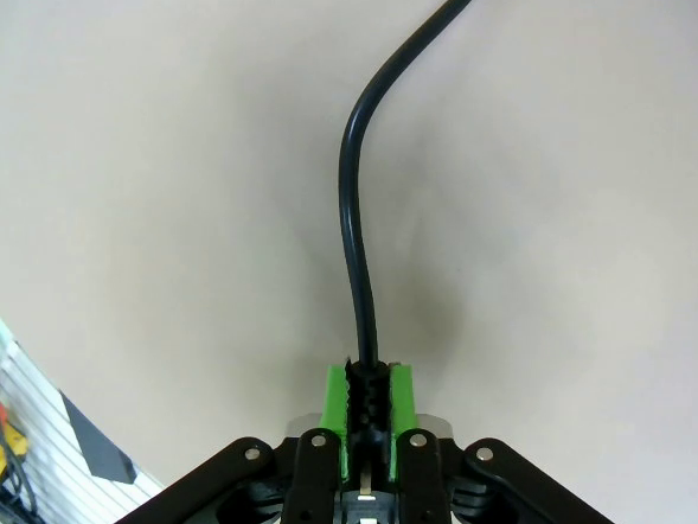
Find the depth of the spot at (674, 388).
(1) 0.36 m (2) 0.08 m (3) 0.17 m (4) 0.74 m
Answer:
(3)
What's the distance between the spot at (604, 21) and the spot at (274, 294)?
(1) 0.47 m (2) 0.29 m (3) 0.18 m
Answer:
(3)
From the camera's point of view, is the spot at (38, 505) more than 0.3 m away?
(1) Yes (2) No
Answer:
(1)
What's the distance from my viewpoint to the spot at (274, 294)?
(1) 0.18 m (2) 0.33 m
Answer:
(1)
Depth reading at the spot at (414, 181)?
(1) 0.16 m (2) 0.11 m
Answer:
(1)
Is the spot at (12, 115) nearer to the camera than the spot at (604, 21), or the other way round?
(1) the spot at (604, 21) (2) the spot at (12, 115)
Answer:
(1)
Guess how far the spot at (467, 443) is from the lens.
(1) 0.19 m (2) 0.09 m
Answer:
(1)
